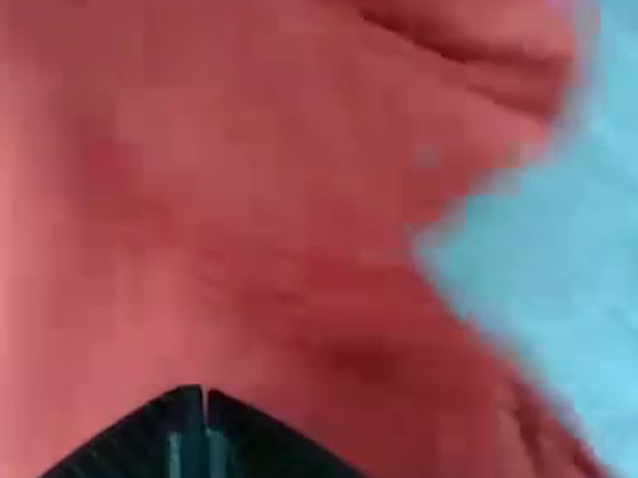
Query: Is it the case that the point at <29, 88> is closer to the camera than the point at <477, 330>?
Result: Yes
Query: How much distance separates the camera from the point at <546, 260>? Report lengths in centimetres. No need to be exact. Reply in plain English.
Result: 17 cm.
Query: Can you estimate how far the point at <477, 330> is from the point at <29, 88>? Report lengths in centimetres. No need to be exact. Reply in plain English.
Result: That's roughly 10 cm.
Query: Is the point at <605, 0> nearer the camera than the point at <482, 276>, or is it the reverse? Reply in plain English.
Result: That would be the point at <605, 0>.
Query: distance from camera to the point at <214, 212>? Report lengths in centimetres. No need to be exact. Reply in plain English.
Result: I'd estimate 15 cm.
